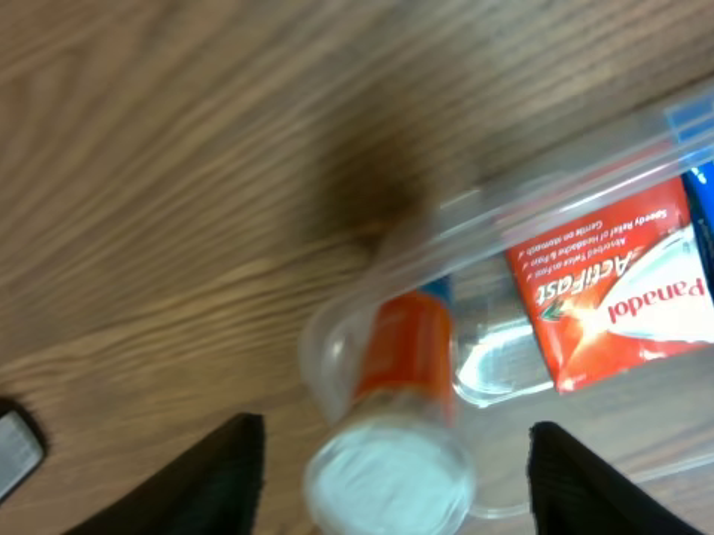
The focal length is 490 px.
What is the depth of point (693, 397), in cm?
25.1
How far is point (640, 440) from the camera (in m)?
0.263
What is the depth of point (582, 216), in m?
0.185
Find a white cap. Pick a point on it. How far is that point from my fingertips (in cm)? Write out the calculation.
Where the fingertips would meet: at (390, 439), depth ≈ 9.5 cm
White cap: at (390, 474), depth ≈ 9.9 cm
Ahead = object depth - fingertip depth = 9.9 - 9.5 = 0.4 cm
Right of the fingertips ≈ 0.0 cm
Down from the fingertips ≈ 0.9 cm
Distance = √(ahead² + right² + down²) = √(0.4² + 0.0² + 0.9²) = 1.0 cm
